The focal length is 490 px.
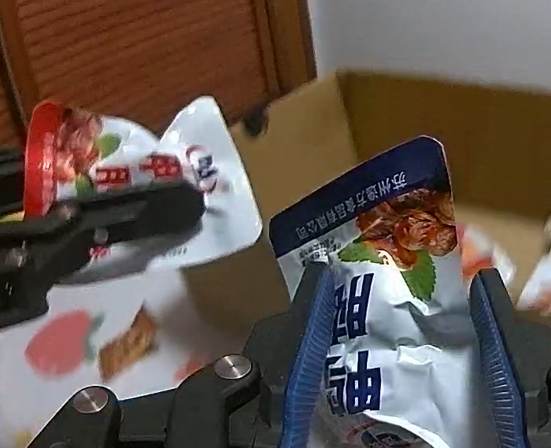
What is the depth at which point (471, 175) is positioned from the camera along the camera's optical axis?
412mm

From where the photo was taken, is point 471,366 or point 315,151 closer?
point 471,366

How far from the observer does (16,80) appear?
768 mm

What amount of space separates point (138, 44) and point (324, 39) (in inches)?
62.04

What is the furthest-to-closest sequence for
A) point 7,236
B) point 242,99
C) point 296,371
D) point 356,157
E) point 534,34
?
1. point 534,34
2. point 242,99
3. point 356,157
4. point 7,236
5. point 296,371

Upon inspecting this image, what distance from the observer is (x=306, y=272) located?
11.9 centimetres

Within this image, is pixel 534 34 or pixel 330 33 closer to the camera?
pixel 534 34

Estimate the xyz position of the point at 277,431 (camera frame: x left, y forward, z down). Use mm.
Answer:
(1, 76, 35)

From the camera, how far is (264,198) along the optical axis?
0.407 m

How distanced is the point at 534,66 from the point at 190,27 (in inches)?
58.50

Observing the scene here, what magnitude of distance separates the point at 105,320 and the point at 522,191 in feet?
1.268

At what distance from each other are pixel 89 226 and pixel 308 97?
1.040ft

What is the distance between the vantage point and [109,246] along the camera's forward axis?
0.162m

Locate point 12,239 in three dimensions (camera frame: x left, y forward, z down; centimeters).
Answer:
(7.9, 12.9, 0.7)

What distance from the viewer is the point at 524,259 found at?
0.356 meters

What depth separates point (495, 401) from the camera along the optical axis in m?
0.084

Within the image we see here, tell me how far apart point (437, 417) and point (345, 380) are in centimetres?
2.4

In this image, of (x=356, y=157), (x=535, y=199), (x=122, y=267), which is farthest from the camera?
(x=356, y=157)

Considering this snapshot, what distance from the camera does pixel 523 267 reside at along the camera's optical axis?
349 millimetres

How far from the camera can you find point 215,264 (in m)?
0.311

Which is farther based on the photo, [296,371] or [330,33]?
[330,33]

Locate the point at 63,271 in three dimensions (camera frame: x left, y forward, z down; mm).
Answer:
(66, 139, 16)

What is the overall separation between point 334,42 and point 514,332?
7.935 feet
